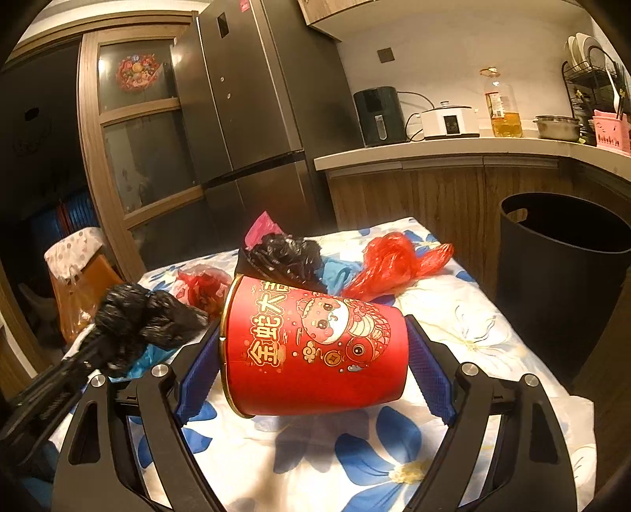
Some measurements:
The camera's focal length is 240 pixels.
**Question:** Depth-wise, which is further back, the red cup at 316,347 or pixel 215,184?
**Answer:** pixel 215,184

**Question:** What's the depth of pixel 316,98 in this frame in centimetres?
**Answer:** 92.5 centimetres

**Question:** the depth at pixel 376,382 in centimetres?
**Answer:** 9.7 centimetres

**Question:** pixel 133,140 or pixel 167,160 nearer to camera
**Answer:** pixel 133,140

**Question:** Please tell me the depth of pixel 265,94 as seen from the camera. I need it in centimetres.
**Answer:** 75.9 centimetres

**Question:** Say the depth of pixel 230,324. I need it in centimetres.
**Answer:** 9.9 centimetres

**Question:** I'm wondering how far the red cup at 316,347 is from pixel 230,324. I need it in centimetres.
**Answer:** 3.8 centimetres

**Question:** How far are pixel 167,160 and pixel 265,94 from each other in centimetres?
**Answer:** 76.6 centimetres

